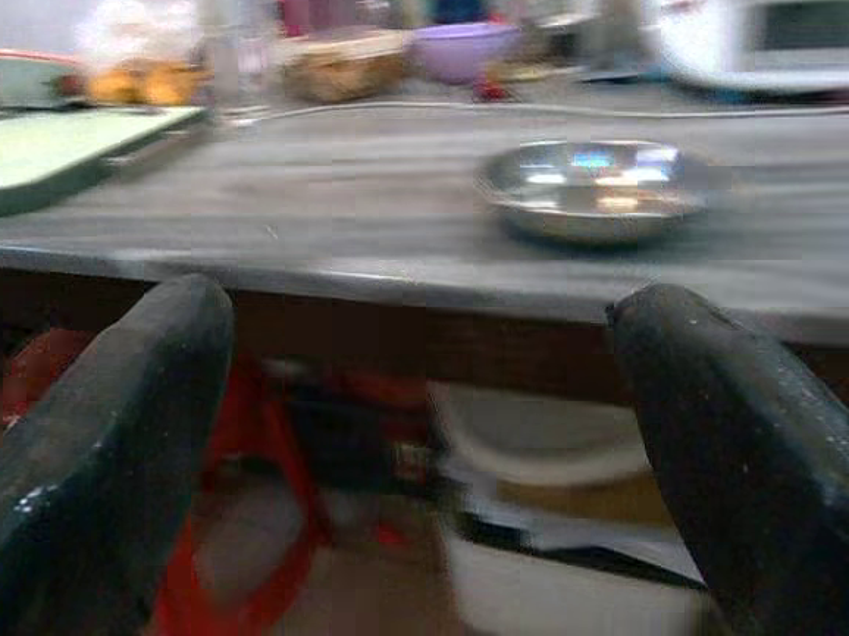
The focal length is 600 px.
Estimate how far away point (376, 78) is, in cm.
67.9
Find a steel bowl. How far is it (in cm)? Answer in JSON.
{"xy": [598, 187], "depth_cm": 34.6}
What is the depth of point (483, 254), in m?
0.30
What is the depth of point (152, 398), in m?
0.07
